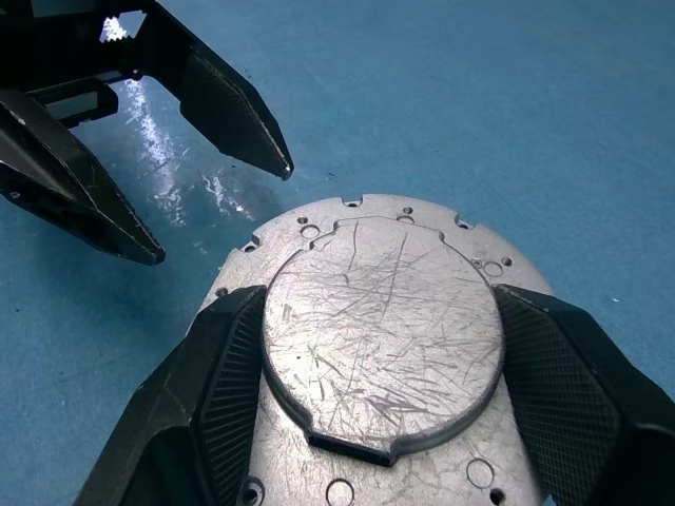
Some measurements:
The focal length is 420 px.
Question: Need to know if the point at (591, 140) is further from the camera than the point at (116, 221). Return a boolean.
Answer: true

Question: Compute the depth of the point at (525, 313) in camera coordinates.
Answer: It's roughly 8.6 centimetres from the lens.

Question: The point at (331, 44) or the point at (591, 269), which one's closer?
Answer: the point at (591, 269)

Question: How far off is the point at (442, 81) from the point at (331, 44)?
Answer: Roughly 7.6 centimetres.

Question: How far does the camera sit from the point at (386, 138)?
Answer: It's roughly 21.6 centimetres from the lens.

